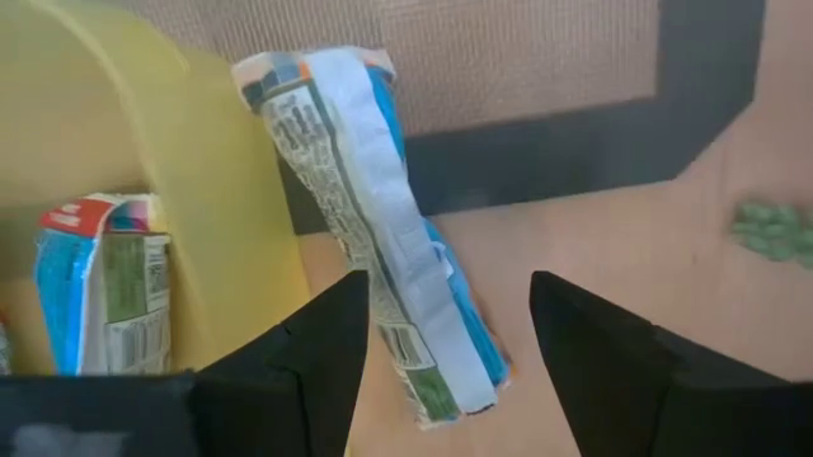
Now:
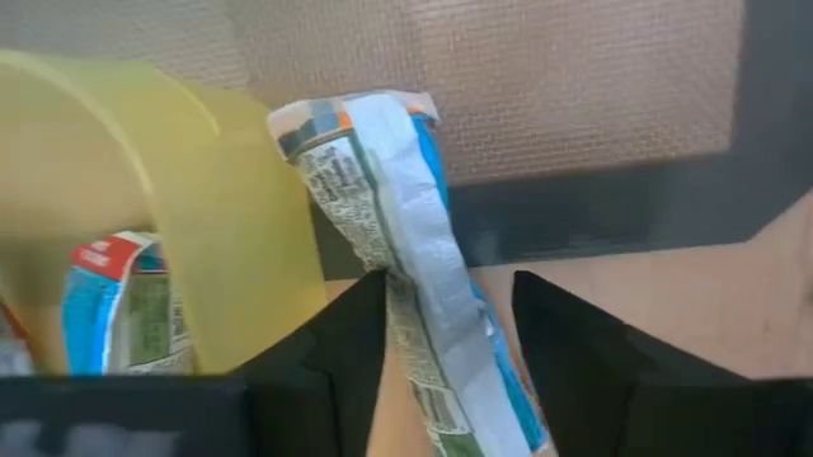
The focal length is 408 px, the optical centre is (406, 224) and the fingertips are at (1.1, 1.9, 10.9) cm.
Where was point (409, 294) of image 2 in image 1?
[368, 236]
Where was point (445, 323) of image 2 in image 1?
[402, 261]
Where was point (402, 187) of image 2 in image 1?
[358, 133]
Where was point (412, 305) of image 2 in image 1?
[370, 246]
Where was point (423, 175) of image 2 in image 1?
[378, 123]
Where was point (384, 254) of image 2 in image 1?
[341, 197]
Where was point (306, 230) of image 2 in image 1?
[275, 179]
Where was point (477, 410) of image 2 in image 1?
[439, 344]
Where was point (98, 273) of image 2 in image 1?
[71, 232]
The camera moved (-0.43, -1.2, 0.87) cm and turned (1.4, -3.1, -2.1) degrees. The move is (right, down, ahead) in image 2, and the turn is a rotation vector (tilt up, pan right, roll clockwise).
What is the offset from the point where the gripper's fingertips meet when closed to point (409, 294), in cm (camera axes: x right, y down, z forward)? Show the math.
Same point in image 1: (368, 236)
Lens distortion: small
Corrected for the turn = (368, 236) rotated by (-1.4, 3.1, 2.1) degrees = (390, 245)
Parallax in y = 245 - 294 = -49 px
Pixels from centre = 245 - 224 = 21 px
Depth = (focal length * move down - pixels from centre * move ahead) / parallax = (408 * (-1.2) - 21 * 0.87) / (-49) = (-489.6 - 18.27) / (-49) = -507.87 / (-49) = 10.4 cm
Right of the camera = (x - centre x) * depth / focal length = (409 - 406) * 10.4 / 408 = 0.1 cm
Down from the camera = (y - centre y) * depth / focal length = (294 - 224) * 10.4 / 408 = 1.8 cm
From the fingertips = (right, down, depth) - fingertips = (0.1, 1.8, 10.4) - (1.1, 1.9, 10.9) = (-1.0, -0.1, -0.5) cm
Between the fingers? yes
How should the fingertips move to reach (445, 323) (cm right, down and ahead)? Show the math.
Same point in image 1: (402, 261)
Lens distortion: small
Corrected for the turn = (402, 261) rotated by (-1.4, 3.1, 2.1) degrees = (423, 271)
Parallax in y = 271 - 323 = -52 px
Pixels from centre = 271 - 224 = 47 px
Depth = (focal length * move down - pixels from centre * move ahead) / parallax = (408 * (-1.2) - 47 * 0.87) / (-52) = (-489.6 - 40.89) / (-52) = -530.49 / (-52) = 10.2 cm
Right of the camera = (x - centre x) * depth / focal length = (445 - 406) * 10.2 / 408 = 1.0 cm
Down from the camera = (y - centre y) * depth / focal length = (323 - 224) * 10.2 / 408 = 2.5 cm
From the fingertips = (right, down, depth) - fingertips = (1.0, 2.5, 10.2) - (1.1, 1.9, 10.9) = (-0.1, 0.6, -0.7) cm
Between the fingers? yes
